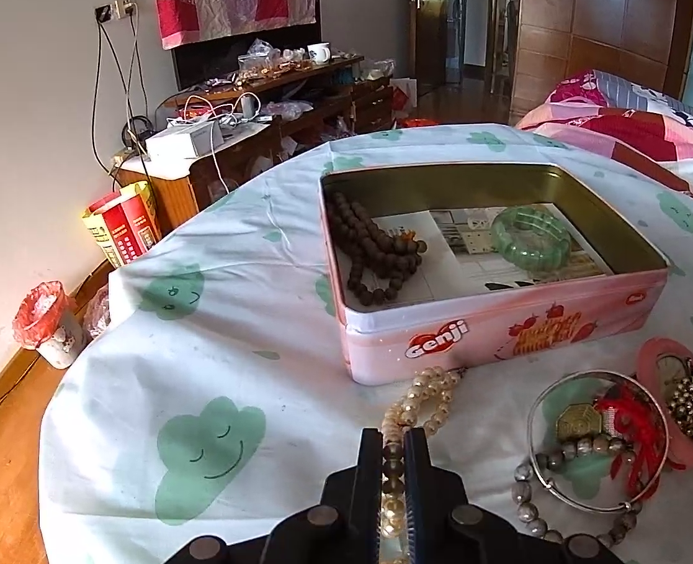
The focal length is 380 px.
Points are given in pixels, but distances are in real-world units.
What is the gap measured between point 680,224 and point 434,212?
0.888 ft

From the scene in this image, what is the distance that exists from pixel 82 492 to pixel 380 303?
193 mm

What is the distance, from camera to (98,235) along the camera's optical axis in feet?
3.677

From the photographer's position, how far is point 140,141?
3.831ft

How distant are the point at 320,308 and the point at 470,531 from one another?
17.2 centimetres

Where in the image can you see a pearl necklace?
[417,399]

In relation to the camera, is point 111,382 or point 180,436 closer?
point 180,436

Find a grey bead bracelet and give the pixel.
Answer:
[528, 510]

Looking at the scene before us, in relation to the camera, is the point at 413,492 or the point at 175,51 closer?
the point at 413,492

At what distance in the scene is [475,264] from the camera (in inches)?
9.66

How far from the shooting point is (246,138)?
1.174m

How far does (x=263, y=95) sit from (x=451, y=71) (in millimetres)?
3200

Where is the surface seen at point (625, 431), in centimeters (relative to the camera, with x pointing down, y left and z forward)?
(6.2, -12.3, 12.6)

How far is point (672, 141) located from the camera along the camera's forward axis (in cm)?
59.2

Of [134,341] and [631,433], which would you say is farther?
[134,341]

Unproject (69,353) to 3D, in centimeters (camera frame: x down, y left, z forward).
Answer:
(18.4, 91.0, 98.9)

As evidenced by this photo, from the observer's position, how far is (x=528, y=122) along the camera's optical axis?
98.4 centimetres

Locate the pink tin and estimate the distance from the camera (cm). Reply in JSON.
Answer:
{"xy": [503, 330], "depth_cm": 16.9}

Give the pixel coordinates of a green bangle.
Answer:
(534, 236)

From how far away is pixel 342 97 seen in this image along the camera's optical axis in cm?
164.8

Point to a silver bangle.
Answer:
(540, 410)

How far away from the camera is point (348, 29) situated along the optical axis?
2043 millimetres
